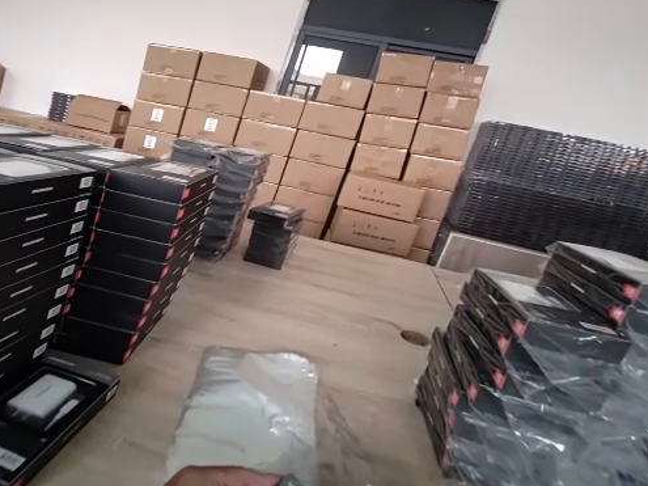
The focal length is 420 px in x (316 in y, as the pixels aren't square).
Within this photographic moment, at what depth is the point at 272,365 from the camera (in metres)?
0.672

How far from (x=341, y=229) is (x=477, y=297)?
1.632 m

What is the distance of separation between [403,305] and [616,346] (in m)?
0.564

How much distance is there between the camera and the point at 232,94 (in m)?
2.278

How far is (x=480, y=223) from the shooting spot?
2501 millimetres

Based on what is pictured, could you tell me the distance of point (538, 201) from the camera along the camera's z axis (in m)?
2.581

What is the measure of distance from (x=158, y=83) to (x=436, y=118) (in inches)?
66.86

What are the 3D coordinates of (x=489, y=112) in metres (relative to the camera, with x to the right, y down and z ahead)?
(1.166, -1.193, 2.852)

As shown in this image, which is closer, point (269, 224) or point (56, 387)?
point (56, 387)

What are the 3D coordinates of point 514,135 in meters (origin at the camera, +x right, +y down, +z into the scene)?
(1.140, -0.847, 2.502)

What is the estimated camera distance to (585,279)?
0.572 m

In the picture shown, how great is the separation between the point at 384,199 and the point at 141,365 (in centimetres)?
170.8

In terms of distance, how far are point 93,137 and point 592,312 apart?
3077mm

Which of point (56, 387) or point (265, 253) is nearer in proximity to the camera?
point (56, 387)

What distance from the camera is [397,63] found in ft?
6.709

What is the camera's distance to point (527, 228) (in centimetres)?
261.1

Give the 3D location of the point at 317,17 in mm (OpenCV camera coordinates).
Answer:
(-16, -1930, 2368)

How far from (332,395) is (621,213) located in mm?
2623

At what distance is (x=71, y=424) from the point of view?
1.552ft

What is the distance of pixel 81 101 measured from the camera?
275.6 cm
